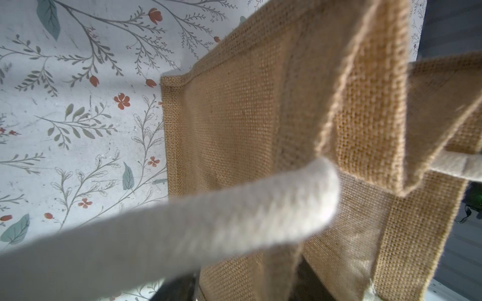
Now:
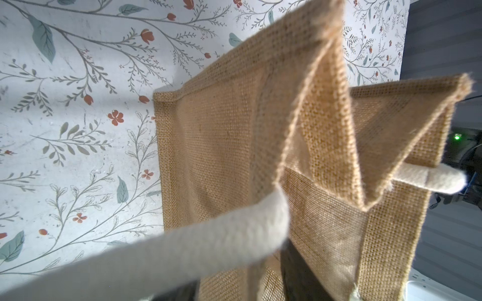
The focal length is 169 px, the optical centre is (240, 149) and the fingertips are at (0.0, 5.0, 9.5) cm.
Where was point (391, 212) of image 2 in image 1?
[417, 203]
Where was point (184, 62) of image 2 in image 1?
[193, 45]
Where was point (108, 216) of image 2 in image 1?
[113, 202]
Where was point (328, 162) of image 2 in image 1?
[361, 140]
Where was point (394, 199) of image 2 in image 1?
[421, 190]
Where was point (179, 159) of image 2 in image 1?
[187, 147]
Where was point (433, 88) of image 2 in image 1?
[479, 63]
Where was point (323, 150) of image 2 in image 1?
[357, 127]
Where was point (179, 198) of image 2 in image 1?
[185, 187]
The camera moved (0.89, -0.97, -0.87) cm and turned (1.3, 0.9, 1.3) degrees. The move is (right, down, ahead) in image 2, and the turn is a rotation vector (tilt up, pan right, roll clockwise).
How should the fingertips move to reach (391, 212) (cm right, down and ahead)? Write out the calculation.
In image 1: (417, 203)
Lens distortion: small
Corrected for the turn = (417, 203) rotated by (-1.3, -0.9, -1.3) degrees = (414, 202)
Parallax in x = 414 - 391 = 23 px
Pixels from centre = 414 - 240 = 174 px
Depth = (focal length × move right - pixels from centre × move ahead) / parallax = (169 × 0.89 - 174 × (-0.87)) / 23 = (150.41 - (-151.38)) / 23 = 301.79 / 23 = 13.1 cm
Right of the camera ≈ 11.8 cm
Down from the camera ≈ 4.5 cm
Offset = (right, down, depth) - fingertips = (11.8, 4.5, 13.1) - (0.0, 5.0, 9.5) = (11.8, -0.5, 3.6) cm
Between the fingers? no
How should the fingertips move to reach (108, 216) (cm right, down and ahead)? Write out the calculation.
In image 1: (113, 202)
Lens distortion: small
Corrected for the turn = (113, 202) rotated by (-1.3, -0.9, -1.3) degrees = (109, 210)
Parallax in y = 210 - 216 = -6 px, too small to triangulate
Depth by eye ≈ 22.6 cm
Right of the camera ≈ -17.8 cm
Down from the camera ≈ 8.4 cm
Offset = (right, down, depth) - fingertips = (-17.8, 8.4, 22.6) - (0.0, 5.0, 9.5) = (-17.8, 3.4, 13.1) cm
Between the fingers? no
